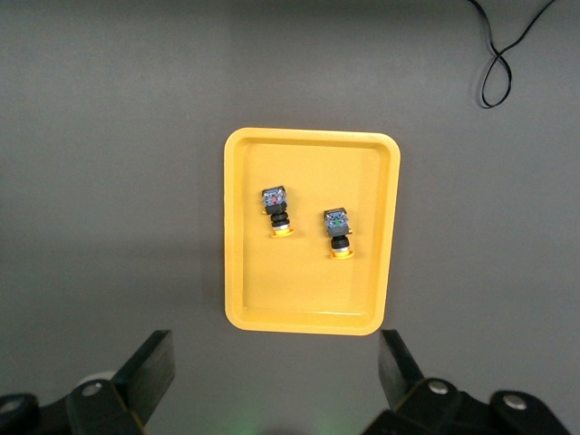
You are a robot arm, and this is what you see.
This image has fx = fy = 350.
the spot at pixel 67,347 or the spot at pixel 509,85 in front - the spot at pixel 509,85
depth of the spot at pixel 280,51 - 52.0 cm
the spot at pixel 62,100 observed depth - 54.7 cm
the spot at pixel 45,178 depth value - 57.6 cm
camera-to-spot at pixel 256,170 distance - 55.9 cm
